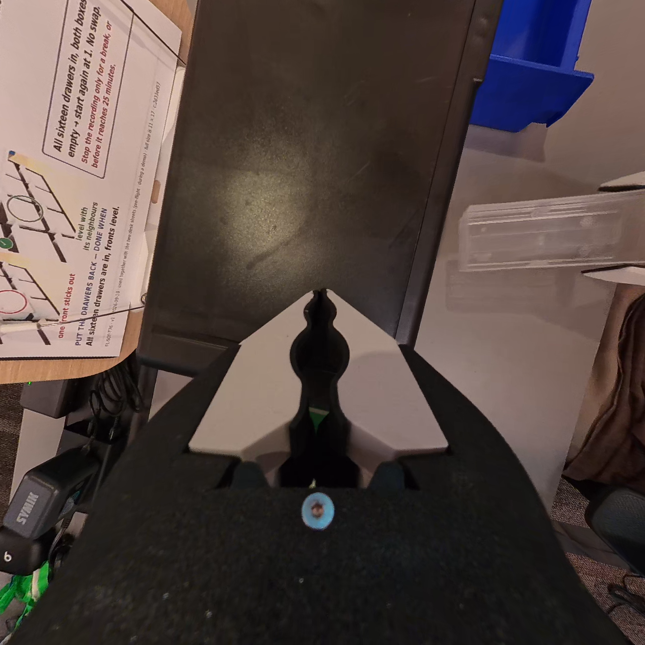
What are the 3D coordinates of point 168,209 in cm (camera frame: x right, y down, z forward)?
(-8.9, -6.5, 15.6)

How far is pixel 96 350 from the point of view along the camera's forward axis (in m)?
0.23

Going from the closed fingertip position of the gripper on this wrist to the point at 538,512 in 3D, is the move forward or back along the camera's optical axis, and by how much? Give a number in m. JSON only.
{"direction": "back", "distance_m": 0.099}

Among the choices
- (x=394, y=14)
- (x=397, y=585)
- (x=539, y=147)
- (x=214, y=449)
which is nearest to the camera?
(x=397, y=585)

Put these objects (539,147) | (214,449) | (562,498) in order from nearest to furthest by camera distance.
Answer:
(214,449), (539,147), (562,498)

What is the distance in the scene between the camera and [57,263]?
7.83 inches

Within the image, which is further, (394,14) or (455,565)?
(394,14)

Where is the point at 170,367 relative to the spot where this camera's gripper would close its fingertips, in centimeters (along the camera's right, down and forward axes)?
(-9.1, 4.1, 0.9)

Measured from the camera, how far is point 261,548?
0.147ft

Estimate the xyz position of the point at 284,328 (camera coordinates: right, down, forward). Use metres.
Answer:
(-0.015, 0.002, 0.105)

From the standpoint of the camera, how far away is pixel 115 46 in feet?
0.65

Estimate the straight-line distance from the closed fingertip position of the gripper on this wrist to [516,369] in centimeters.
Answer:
34.6

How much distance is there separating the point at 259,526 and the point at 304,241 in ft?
0.43

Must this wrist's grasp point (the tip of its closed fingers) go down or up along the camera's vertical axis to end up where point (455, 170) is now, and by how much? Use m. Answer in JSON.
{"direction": "up", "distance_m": 0.069}

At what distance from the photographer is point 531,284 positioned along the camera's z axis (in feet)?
1.18

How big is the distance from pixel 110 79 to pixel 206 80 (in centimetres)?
11.4

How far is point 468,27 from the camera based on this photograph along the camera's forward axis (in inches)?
5.62

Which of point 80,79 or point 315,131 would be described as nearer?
point 315,131

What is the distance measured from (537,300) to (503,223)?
0.607ft

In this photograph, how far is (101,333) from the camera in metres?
0.23

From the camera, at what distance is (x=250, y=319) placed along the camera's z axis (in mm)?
156

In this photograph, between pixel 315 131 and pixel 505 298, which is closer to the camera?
pixel 315 131

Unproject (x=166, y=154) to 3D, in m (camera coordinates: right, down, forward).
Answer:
(-0.137, -0.148, 0.238)

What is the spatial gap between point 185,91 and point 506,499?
0.22 metres

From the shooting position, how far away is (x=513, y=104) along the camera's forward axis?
0.987 ft

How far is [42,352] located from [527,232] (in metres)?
0.41
